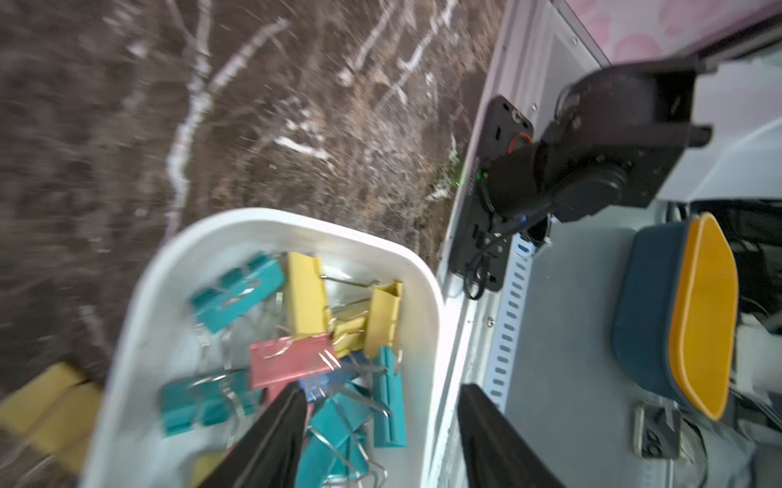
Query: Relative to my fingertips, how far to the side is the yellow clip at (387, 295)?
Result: Right 0.3 cm
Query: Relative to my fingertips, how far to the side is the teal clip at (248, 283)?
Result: Left 8.1 cm
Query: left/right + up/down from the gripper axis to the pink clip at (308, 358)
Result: Left 4.6 cm / down 4.8 cm
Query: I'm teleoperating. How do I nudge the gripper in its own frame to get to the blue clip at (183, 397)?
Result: Left 11.1 cm / down 5.4 cm / forward 3.8 cm
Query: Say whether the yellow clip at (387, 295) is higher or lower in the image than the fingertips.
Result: Higher
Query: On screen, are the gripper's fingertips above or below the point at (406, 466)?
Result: Above
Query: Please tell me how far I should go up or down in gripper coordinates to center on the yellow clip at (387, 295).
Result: Down 3.1 cm
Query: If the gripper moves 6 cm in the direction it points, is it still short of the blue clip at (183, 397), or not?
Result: No
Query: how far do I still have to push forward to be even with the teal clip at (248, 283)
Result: 7.6 cm
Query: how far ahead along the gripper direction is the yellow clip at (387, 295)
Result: 9.6 cm
